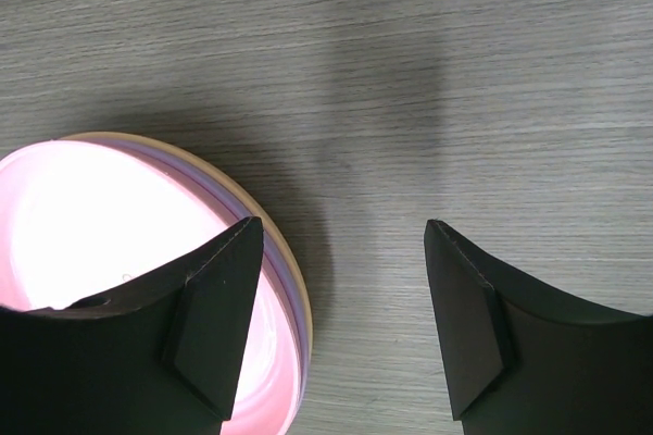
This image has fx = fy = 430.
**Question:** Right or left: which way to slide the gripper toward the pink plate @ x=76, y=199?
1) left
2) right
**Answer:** 1

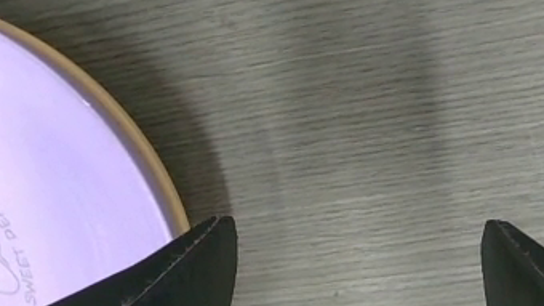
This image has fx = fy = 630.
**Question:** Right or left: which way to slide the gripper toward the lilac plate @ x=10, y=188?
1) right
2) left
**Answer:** 2

